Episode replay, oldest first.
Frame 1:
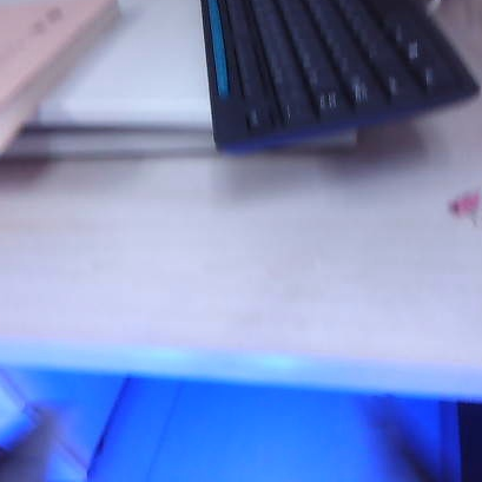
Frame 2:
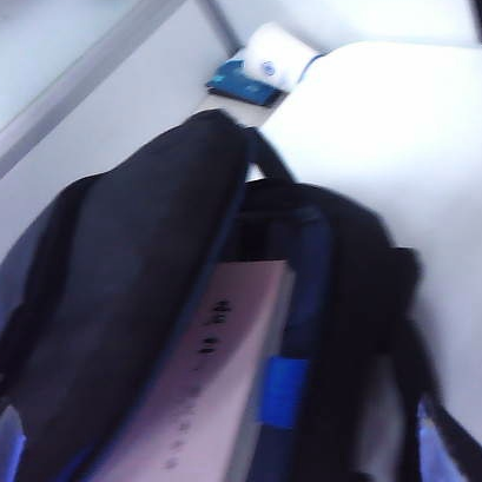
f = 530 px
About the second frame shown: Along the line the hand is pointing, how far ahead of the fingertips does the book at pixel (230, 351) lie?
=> Approximately 19.1 cm.
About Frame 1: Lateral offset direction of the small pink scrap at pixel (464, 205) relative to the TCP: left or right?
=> Right.
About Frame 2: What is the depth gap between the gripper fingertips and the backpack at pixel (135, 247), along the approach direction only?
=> Approximately 19.2 cm.
